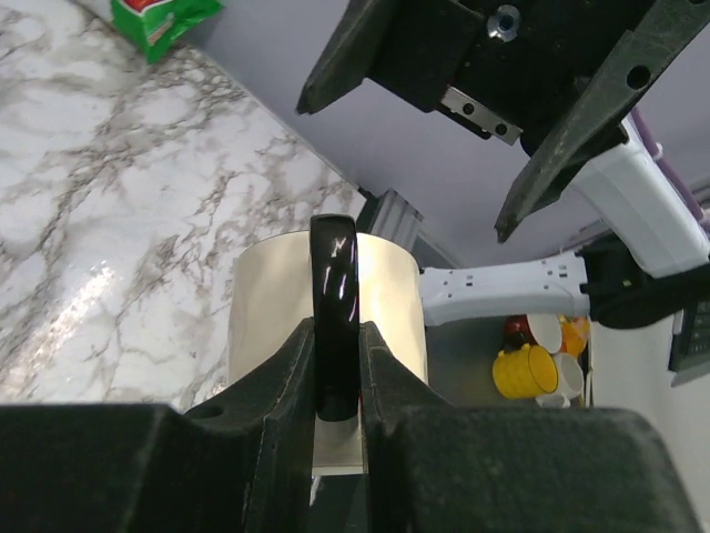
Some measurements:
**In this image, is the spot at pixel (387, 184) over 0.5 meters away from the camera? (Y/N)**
Y

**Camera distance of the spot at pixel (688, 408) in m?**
1.276 meters

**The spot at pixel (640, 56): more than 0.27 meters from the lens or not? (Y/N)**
N

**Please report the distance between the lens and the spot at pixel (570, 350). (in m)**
0.928 meters

